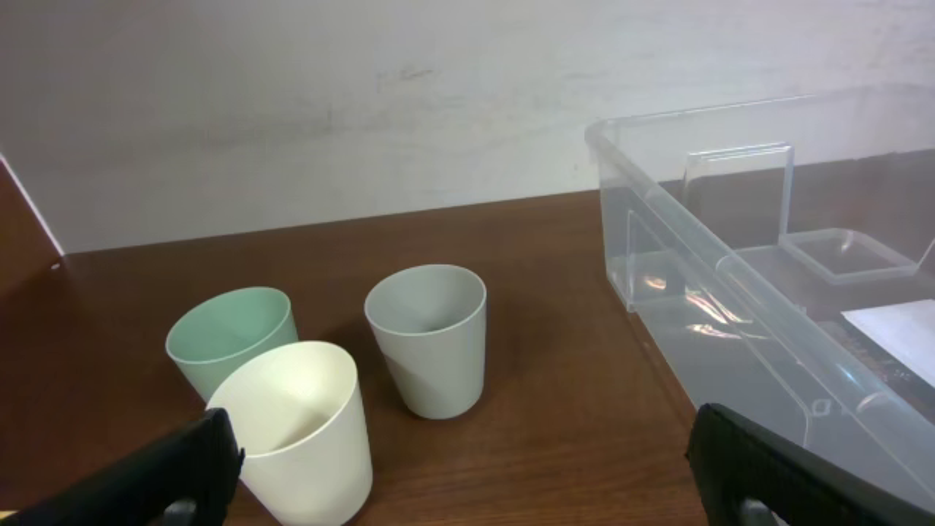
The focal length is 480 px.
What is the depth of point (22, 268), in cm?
59.0
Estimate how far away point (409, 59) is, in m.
0.549
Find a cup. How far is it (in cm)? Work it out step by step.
Location: (427, 304)
Edge pixels: (425, 266), (425, 417)
Size in the image = 417 - 266 = 151 px
Real size ~ 10.0 cm
Depth = focal length * real size / size in the image = 480 * 10.0 / 151 = 31.8 cm
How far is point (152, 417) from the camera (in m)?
0.353
